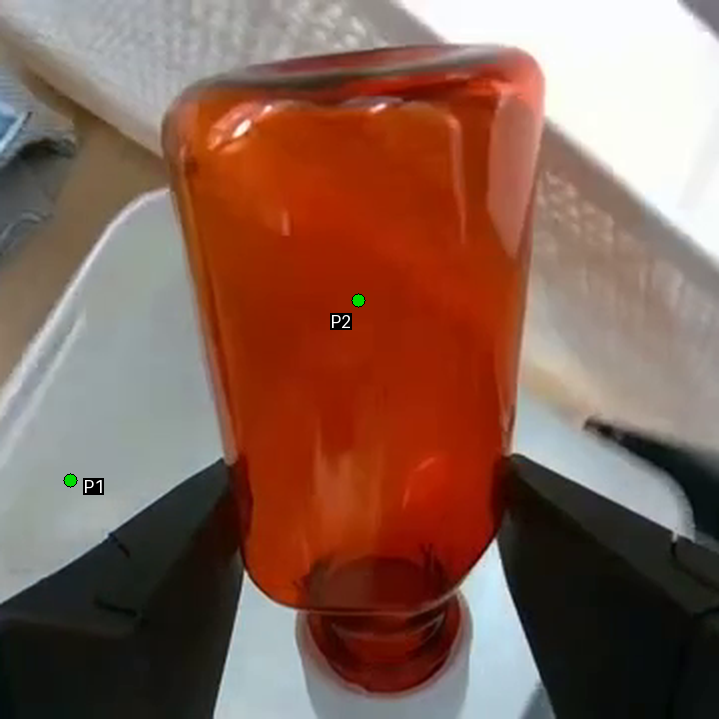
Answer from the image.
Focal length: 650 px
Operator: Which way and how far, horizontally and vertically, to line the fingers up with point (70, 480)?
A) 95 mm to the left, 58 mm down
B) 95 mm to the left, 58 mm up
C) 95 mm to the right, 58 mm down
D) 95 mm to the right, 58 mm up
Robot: A) 95 mm to the left, 58 mm down
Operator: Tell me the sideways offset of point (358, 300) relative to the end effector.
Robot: 5 mm to the left
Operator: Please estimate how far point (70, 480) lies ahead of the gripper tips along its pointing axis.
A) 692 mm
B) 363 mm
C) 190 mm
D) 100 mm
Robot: D) 100 mm
